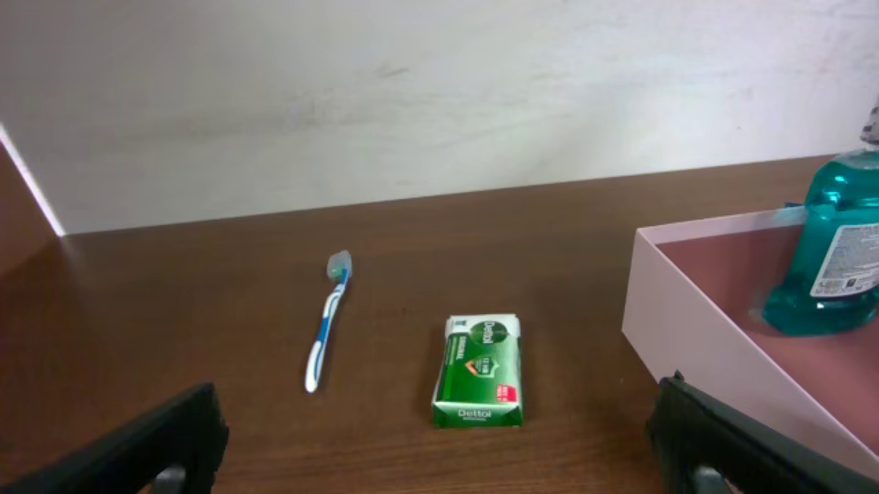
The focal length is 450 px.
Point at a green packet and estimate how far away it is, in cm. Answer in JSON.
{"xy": [477, 393], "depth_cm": 28.0}
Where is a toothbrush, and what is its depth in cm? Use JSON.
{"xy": [339, 268], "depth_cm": 46.2}
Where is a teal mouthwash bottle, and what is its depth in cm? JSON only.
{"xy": [822, 301], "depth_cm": 30.3}
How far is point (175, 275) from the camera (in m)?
0.507
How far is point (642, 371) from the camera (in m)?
0.315
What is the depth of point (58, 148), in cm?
58.1
